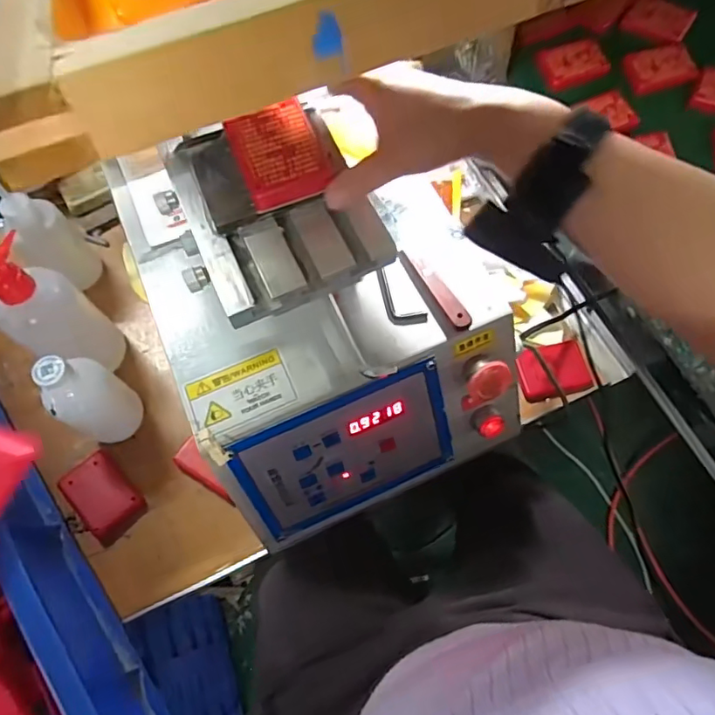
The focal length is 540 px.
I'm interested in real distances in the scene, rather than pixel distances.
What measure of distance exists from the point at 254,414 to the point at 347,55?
0.306 metres

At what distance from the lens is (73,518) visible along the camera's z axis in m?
0.578

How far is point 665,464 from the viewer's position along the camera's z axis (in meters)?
1.188

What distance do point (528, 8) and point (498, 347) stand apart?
1.024ft

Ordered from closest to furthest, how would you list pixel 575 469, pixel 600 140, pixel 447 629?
pixel 600 140 < pixel 447 629 < pixel 575 469

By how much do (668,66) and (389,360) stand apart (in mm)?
547

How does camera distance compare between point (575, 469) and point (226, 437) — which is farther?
point (575, 469)

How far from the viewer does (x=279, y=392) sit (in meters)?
0.433

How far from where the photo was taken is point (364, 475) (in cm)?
50.2

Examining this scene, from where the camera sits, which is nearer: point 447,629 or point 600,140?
point 600,140

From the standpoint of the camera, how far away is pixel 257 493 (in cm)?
46.5

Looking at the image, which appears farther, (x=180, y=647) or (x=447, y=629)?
(x=180, y=647)

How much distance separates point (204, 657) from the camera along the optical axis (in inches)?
37.45

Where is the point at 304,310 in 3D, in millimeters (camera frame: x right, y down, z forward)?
(-44, -39, 449)

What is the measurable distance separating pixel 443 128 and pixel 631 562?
114.3 centimetres

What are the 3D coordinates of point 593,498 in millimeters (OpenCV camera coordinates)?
(528, 315, 1202)

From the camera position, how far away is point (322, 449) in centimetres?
46.2

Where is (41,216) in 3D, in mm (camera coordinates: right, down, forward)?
(-347, -156, 606)

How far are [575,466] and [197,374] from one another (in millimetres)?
1030

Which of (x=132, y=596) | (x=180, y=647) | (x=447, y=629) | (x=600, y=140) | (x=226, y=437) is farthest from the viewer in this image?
(x=180, y=647)

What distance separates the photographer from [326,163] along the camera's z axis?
355 mm

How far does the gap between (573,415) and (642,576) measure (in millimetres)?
362

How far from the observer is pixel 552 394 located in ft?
1.932
